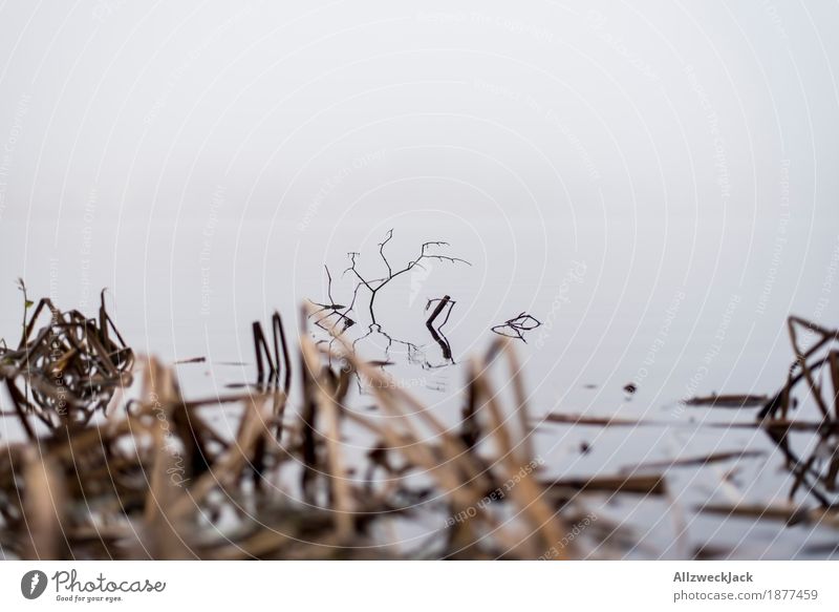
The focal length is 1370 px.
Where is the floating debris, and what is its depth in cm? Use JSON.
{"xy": [693, 461], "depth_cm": 289.4}
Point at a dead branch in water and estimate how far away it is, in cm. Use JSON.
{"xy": [390, 272], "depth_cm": 429.1}
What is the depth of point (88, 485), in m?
2.755
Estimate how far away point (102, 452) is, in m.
2.844
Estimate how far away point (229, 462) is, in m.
2.791
